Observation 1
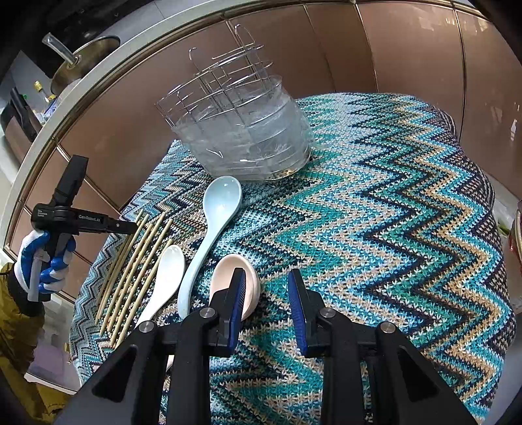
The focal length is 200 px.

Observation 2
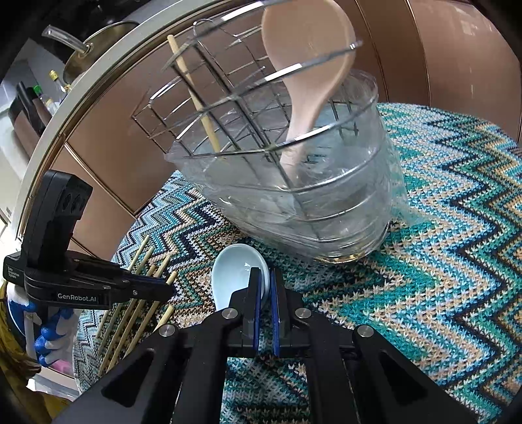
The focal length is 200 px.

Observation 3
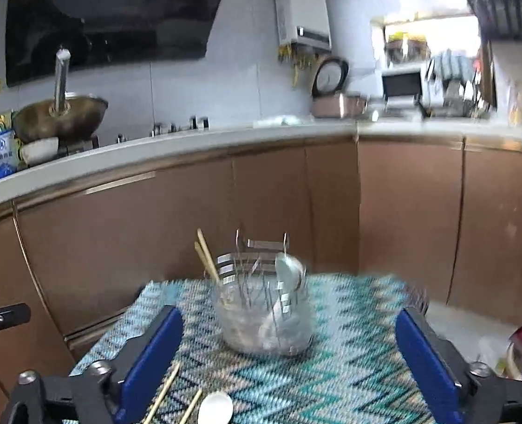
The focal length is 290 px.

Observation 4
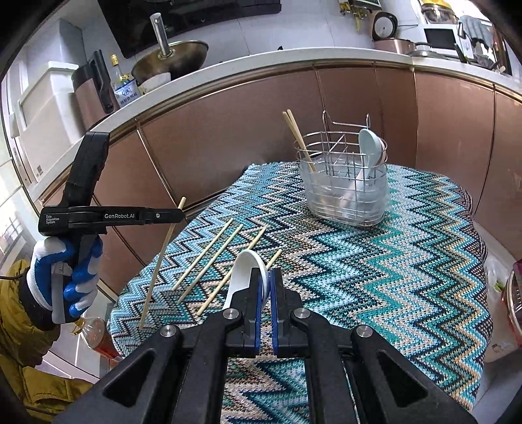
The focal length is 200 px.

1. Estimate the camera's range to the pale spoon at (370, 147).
23.1 centimetres.
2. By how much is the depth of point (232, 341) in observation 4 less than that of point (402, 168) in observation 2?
7.8 centimetres.
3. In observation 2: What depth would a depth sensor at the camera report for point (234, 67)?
33.5 centimetres.
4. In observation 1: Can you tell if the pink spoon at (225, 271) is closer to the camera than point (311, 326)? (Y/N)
N.
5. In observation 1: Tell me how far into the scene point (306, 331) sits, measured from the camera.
6.8 centimetres.
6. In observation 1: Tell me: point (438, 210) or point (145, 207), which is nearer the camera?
Point (438, 210).
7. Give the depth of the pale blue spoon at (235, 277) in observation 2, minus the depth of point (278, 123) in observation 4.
-44.0 centimetres.
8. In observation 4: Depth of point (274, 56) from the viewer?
43.6 centimetres.
